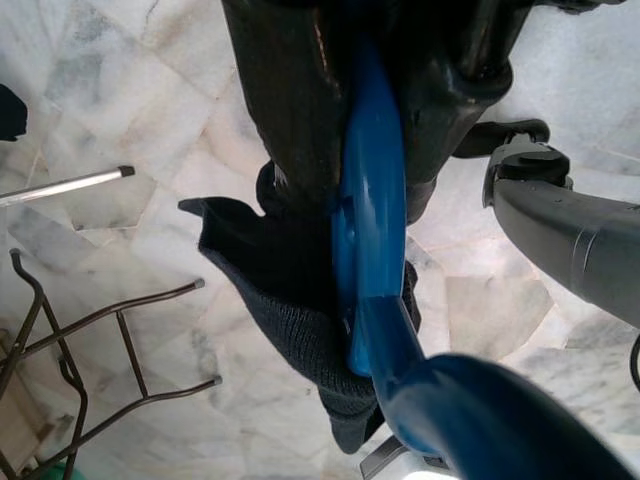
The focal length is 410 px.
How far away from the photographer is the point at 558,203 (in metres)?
0.299

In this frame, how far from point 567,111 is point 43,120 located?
978 mm

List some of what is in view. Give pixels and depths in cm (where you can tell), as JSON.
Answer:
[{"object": "blue plastic hanger", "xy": [372, 271]}, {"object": "pale marble floor", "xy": [121, 90], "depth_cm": 76.0}]

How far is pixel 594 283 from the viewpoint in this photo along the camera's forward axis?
0.255m

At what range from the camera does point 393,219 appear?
2.61 inches

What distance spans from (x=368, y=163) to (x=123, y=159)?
88.6 centimetres

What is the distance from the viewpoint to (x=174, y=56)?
28.45 inches

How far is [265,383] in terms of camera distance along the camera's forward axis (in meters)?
1.036

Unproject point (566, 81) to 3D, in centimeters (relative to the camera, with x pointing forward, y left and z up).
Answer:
(63.5, -38.8, 24.0)

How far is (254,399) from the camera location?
3.490 ft

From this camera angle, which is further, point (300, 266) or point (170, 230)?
point (170, 230)

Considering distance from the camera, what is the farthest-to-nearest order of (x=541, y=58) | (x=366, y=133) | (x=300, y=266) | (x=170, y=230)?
(x=170, y=230) > (x=541, y=58) > (x=300, y=266) > (x=366, y=133)

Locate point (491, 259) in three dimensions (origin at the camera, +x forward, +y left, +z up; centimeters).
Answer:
(87.1, -36.9, -5.5)

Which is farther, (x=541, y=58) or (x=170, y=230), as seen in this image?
(x=170, y=230)

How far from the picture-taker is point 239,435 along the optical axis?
1.131 m

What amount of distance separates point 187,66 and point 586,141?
0.708 meters

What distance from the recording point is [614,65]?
0.612 m

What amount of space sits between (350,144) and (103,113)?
0.864 meters
